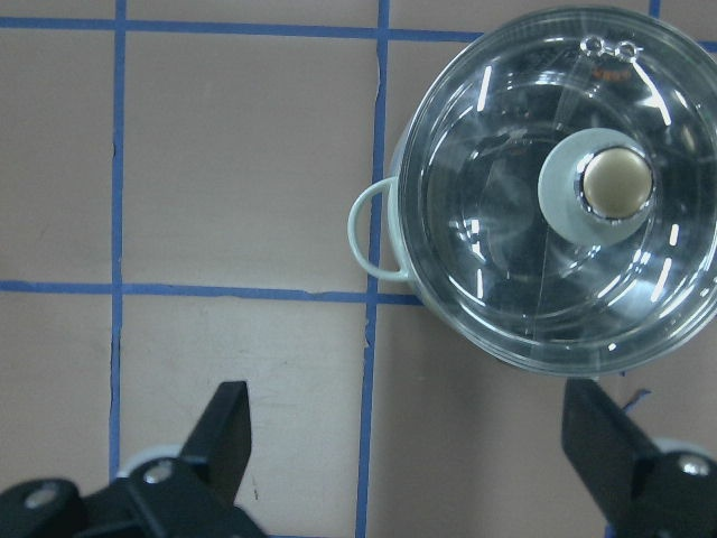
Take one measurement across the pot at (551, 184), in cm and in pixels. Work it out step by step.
Actual span ≈ 23.8 cm
Edges: (477, 345), (681, 34)
Apparent span = √((681 - 477)² + (345 - 34)²) = 372 px
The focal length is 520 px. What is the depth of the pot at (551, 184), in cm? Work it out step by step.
Depth = focal length × actual span / apparent span = 520 × 23.8 / 372 = 33.3 cm
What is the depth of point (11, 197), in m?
0.48
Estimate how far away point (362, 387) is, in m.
0.49
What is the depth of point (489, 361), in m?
0.49
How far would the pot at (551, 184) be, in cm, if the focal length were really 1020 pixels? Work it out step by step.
Depth = focal length × actual span / apparent span = 1020 × 23.8 / 372 = 65.3 cm
